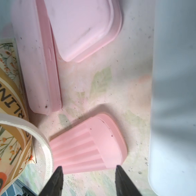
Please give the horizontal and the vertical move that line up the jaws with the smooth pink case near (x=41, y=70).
Left by 8cm, up by 5cm.
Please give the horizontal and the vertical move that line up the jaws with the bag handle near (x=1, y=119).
Left by 11cm, up by 1cm.
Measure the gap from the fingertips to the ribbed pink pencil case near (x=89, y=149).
9cm.
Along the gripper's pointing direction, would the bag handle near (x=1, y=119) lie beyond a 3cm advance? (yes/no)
Yes.
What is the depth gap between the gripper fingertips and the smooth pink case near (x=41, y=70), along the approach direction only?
14cm.
